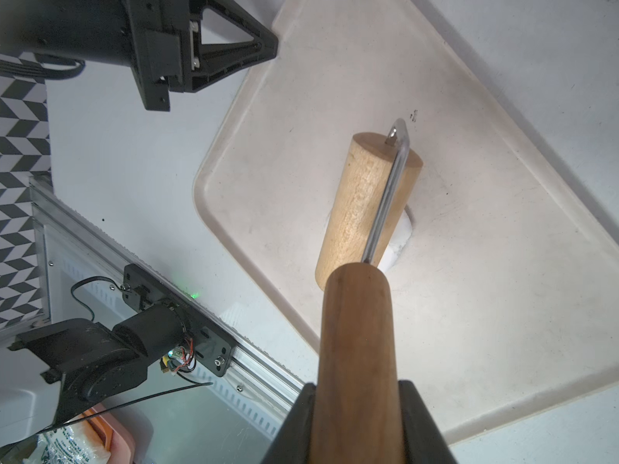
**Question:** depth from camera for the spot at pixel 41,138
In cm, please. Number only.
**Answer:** 44.2

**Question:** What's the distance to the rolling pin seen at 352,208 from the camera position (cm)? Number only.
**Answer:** 14.4

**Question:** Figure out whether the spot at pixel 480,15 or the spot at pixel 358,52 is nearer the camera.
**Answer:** spot at pixel 480,15

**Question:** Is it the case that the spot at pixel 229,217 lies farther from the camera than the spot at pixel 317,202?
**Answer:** yes

